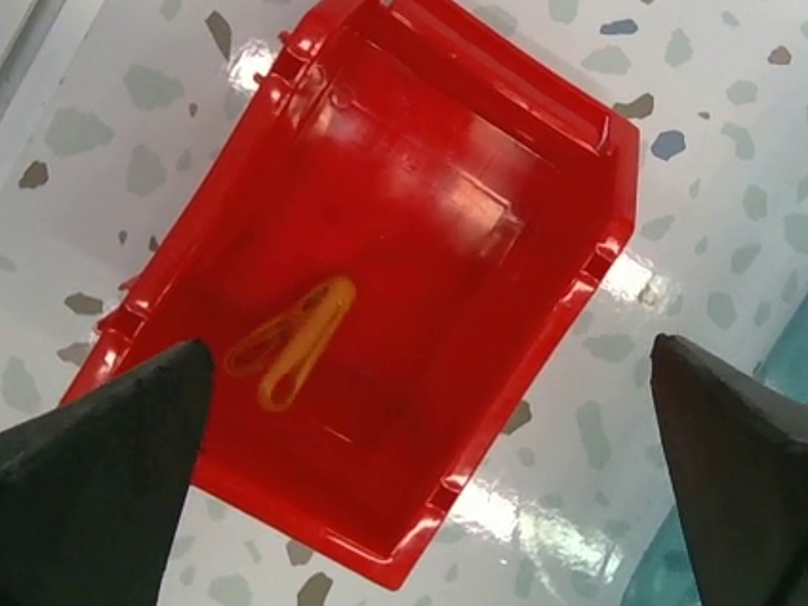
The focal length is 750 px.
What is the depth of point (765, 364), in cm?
33.6
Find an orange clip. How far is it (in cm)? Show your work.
Pixel: (282, 345)
Edge pixels: (261, 376), (353, 285)
Span in pixels = √((353 − 261)² + (376 − 285)²) = 129 px
True span ≈ 5.1 cm
Distance from the camera = focal length × true span / span in pixels = 750 × 5.1 / 129 = 29.7 cm
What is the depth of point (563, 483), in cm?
32.7
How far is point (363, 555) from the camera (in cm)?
23.2
